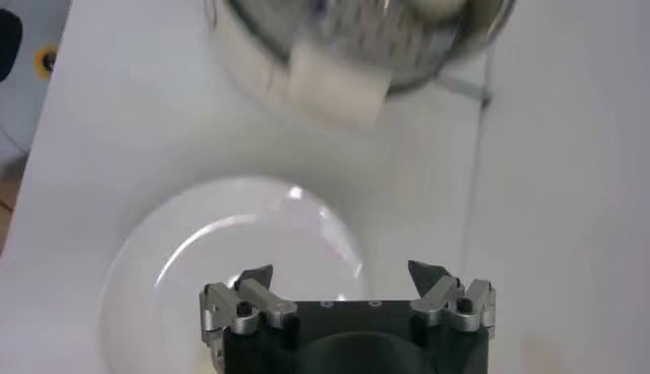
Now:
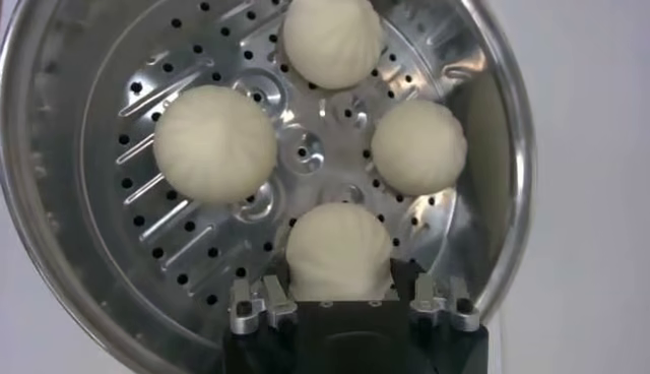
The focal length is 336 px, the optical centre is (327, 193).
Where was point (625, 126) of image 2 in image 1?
[599, 27]
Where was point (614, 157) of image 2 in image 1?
[586, 52]
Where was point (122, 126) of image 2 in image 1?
out of view
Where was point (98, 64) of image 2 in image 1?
out of view
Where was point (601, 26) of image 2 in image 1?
out of view
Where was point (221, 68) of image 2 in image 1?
out of view
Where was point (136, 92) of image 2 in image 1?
out of view
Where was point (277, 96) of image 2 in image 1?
out of view
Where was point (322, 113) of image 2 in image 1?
out of view
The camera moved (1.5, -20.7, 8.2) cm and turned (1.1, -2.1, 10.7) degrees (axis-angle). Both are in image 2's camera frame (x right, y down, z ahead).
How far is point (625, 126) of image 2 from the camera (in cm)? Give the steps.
Same point in image 1: (599, 27)
Lens distortion: small
Corrected for the turn = (599, 27) rotated by (-1.1, 2.1, -10.7) degrees = (581, -19)
Parallax in y = -19 - 126 = -145 px
Pixels from centre = -19 - 193 = -212 px
Depth = (focal length · move down - pixels from centre · move ahead) / parallax = (336 · (-20.7) - (-212) · 8.2) / (-145) = (-6955.2 - (-1738.4)) / (-145) = -5216.8 / (-145) = 36.0 cm
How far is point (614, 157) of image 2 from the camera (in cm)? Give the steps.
Same point in image 1: (586, 52)
Lens distortion: small
Corrected for the turn = (586, 52) rotated by (-1.1, 2.1, -10.7) degrees = (572, 8)
Parallax in y = 8 - 157 = -149 px
Pixels from centre = 8 - 193 = -185 px
Depth = (focal length · move down - pixels from centre · move ahead) / parallax = (336 · (-20.7) - (-185) · 8.2) / (-149) = (-6955.2 - (-1517)) / (-149) = -5438.2 / (-149) = 36.5 cm
